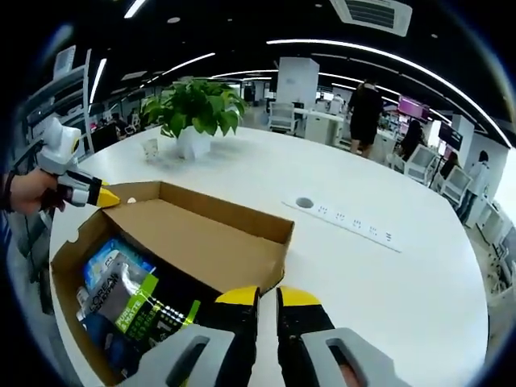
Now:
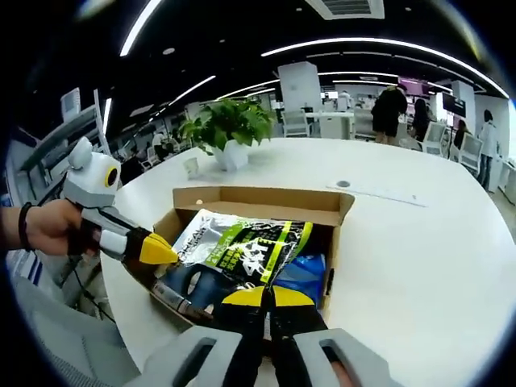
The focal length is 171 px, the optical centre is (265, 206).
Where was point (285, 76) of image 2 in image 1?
[285, 68]
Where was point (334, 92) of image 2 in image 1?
[331, 94]
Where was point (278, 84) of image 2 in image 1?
[276, 74]
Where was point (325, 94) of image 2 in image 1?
[320, 94]
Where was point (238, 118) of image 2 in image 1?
[205, 103]
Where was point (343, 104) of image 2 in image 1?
[335, 107]
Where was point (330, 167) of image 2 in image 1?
[297, 176]
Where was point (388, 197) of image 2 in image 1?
[355, 230]
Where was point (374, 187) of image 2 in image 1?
[342, 213]
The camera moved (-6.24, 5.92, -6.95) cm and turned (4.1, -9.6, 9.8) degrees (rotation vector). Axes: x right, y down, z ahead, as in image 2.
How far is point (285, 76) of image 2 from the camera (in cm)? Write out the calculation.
Match in image 1: (285, 68)
Lens distortion: too large to triangulate
Estimated depth ~ 424.7 cm
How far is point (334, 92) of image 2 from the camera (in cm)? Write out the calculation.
Match in image 1: (331, 94)
Lens distortion: too large to triangulate
Estimated depth ~ 458.4 cm
